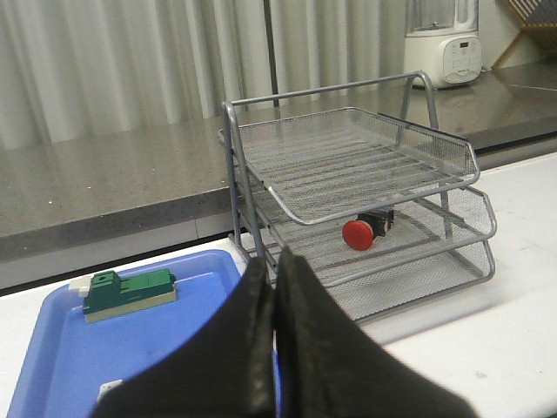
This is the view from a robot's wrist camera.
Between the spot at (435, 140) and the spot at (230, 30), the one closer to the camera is the spot at (435, 140).
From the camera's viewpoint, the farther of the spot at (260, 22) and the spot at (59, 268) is the spot at (260, 22).
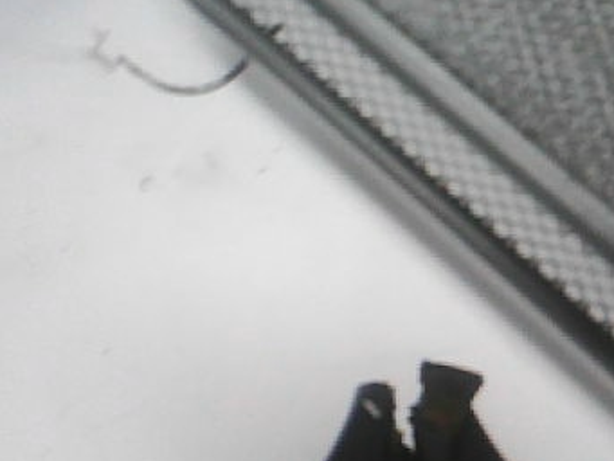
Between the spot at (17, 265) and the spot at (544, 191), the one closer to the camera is the spot at (544, 191).
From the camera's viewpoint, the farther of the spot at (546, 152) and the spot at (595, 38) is the spot at (595, 38).
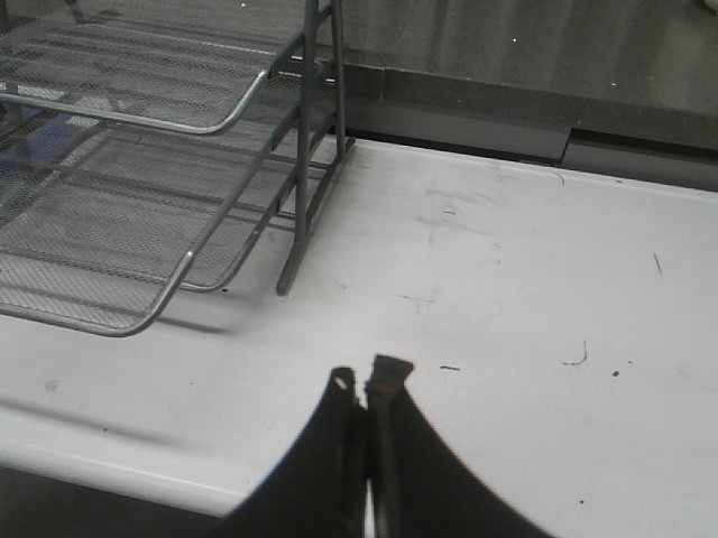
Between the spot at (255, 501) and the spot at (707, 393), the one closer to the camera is the spot at (255, 501).
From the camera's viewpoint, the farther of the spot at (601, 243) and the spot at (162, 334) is the spot at (601, 243).
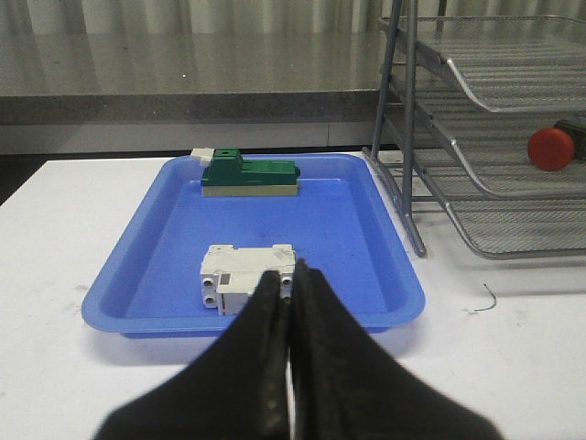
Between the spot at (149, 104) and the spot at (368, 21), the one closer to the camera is the spot at (149, 104).
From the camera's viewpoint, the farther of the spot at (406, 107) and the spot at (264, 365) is the spot at (406, 107).
